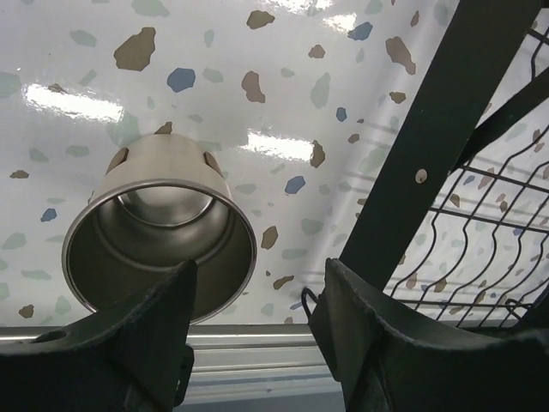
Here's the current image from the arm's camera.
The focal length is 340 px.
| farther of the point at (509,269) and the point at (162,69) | The point at (509,269). |
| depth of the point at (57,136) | 180 mm. |
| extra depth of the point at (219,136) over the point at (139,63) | 30 mm. |
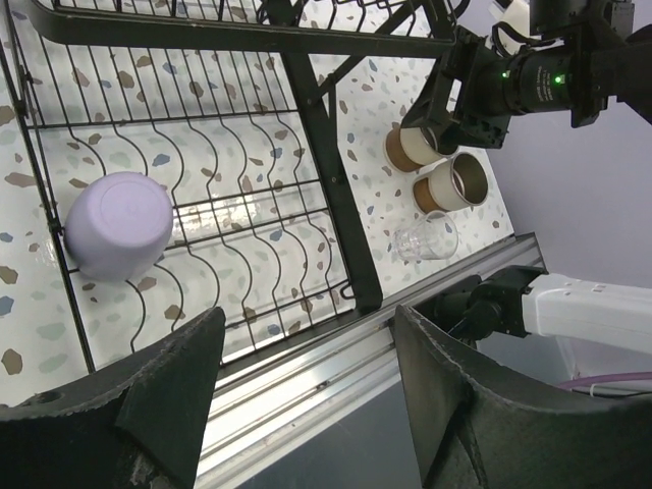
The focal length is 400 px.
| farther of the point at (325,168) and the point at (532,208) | The point at (532,208). |
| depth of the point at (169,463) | 95 mm. |
